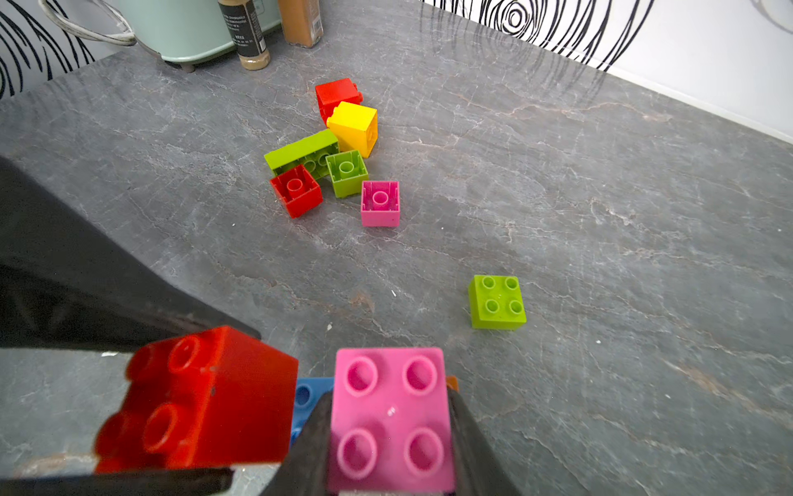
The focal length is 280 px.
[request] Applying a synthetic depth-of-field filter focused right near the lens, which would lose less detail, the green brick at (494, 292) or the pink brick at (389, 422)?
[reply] The pink brick
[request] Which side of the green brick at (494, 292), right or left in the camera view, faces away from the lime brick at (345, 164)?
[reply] Right
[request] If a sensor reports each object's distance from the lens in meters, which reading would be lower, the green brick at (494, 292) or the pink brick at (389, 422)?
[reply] The pink brick
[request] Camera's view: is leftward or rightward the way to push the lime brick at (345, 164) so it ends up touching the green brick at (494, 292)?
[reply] Rightward
